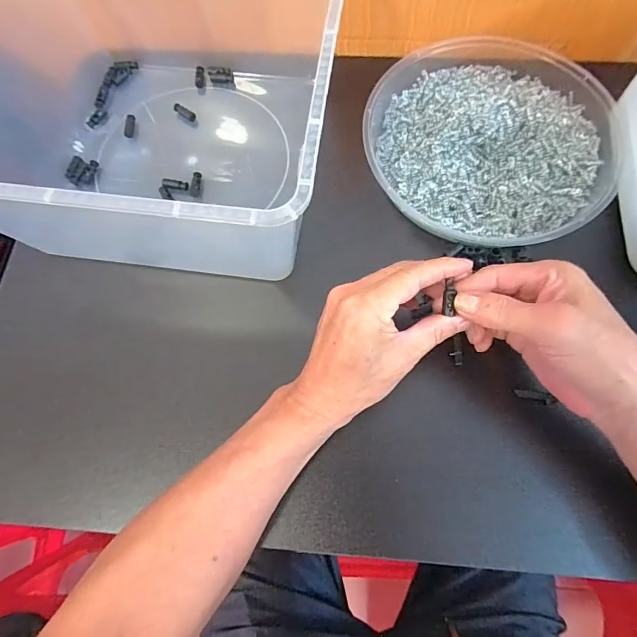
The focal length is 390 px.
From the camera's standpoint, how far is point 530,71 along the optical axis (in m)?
0.41

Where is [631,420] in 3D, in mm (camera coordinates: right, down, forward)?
(190, 62, 237)

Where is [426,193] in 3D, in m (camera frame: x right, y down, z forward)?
(0.100, -0.116, 0.361)

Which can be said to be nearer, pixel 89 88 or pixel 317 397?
pixel 317 397

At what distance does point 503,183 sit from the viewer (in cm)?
35.4

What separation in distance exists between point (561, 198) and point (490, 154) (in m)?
0.08

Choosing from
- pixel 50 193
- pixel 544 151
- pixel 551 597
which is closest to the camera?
pixel 50 193

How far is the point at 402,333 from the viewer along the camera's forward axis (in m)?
0.26

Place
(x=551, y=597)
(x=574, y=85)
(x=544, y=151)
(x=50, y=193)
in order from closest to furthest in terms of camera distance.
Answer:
(x=50, y=193) → (x=544, y=151) → (x=574, y=85) → (x=551, y=597)

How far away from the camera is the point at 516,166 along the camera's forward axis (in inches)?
13.82

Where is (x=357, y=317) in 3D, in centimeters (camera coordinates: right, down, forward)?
(2.4, -0.1, 24.1)

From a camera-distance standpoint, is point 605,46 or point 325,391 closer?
point 325,391

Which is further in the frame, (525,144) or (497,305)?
(525,144)

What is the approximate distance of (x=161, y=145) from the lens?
0.41m

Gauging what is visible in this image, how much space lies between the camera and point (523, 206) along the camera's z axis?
35.0 cm

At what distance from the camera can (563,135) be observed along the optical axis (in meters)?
0.35

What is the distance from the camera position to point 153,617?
0.23 m

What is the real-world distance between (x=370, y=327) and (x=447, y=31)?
1.211 feet

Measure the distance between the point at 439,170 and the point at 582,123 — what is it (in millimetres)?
148

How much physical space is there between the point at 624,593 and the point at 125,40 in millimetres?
969

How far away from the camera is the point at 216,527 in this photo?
247mm

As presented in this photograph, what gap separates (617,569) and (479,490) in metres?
0.10

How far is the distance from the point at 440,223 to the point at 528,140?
109 millimetres
